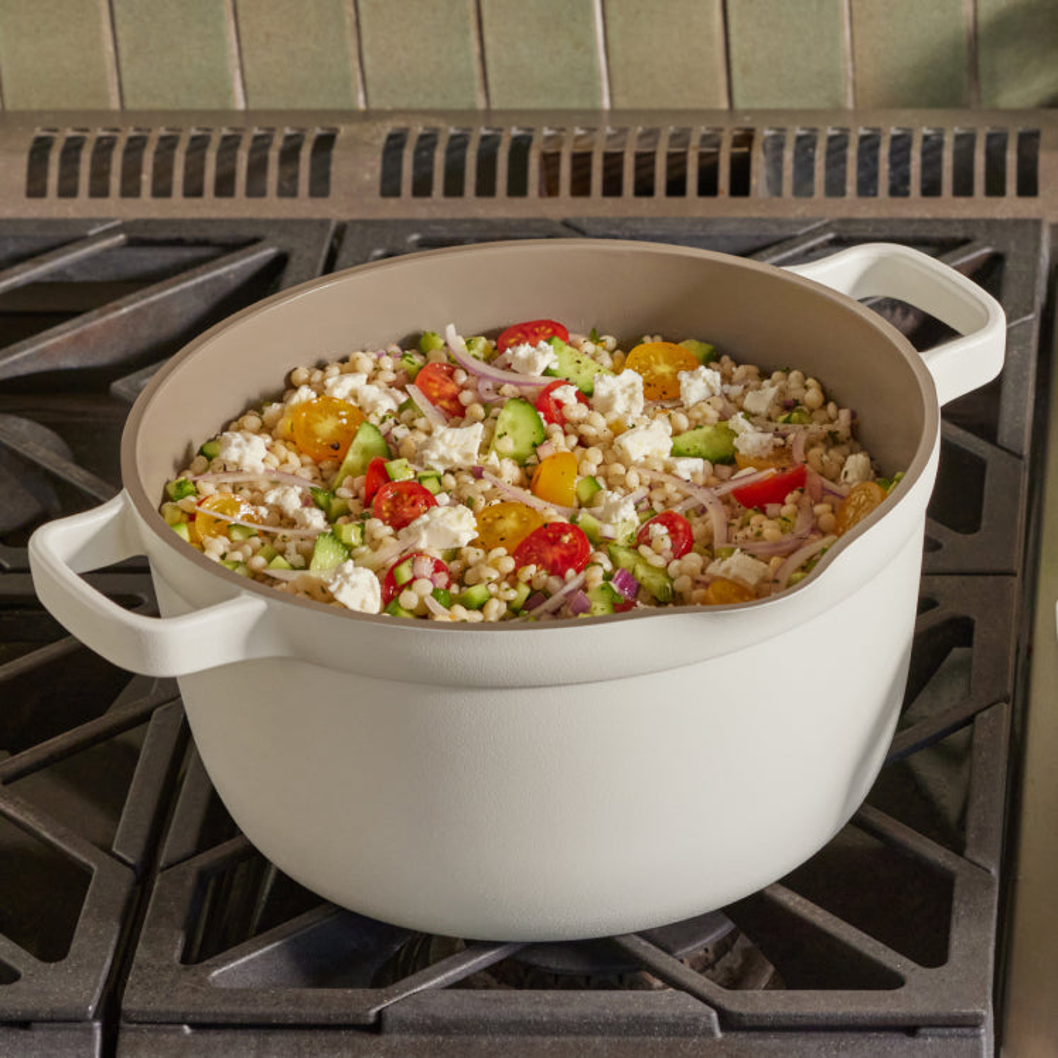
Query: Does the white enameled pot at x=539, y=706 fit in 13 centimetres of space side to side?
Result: no
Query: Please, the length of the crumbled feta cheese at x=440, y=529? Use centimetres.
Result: 2.7
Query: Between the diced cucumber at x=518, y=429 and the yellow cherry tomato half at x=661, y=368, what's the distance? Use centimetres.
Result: 6.9
